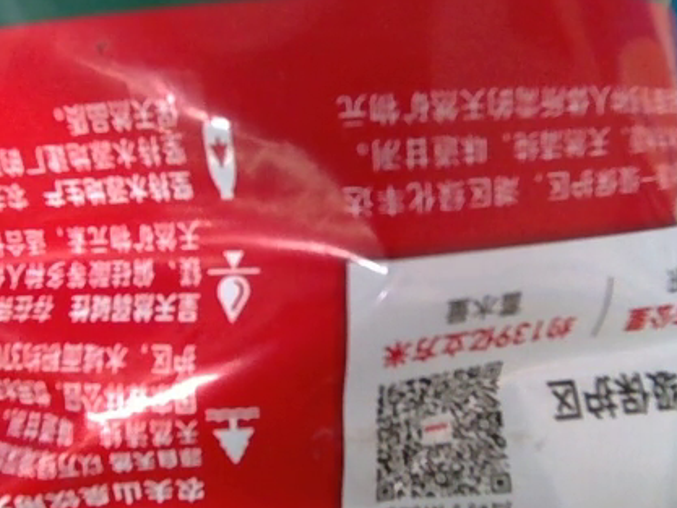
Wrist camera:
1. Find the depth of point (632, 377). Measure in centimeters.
Close to 5.6 centimeters.
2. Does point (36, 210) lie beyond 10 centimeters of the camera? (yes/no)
no
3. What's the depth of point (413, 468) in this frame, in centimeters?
Depth: 5.2 centimeters.
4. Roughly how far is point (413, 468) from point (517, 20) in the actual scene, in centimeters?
roughly 3.7 centimeters
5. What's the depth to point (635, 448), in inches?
Roughly 2.2 inches.
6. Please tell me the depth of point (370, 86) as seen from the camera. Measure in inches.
The depth is 2.0 inches.
